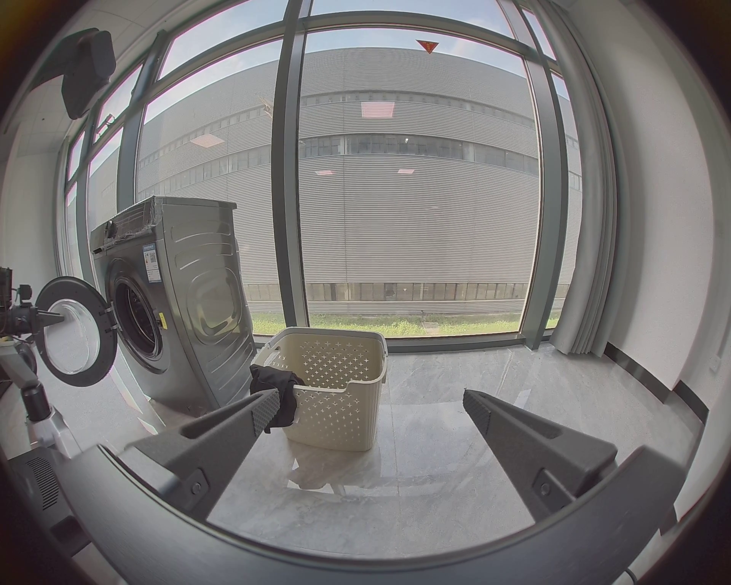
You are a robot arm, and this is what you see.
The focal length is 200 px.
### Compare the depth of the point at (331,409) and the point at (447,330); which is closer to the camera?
The point at (331,409)

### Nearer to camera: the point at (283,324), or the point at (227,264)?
The point at (227,264)

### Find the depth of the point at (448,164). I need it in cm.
85.2 centimeters

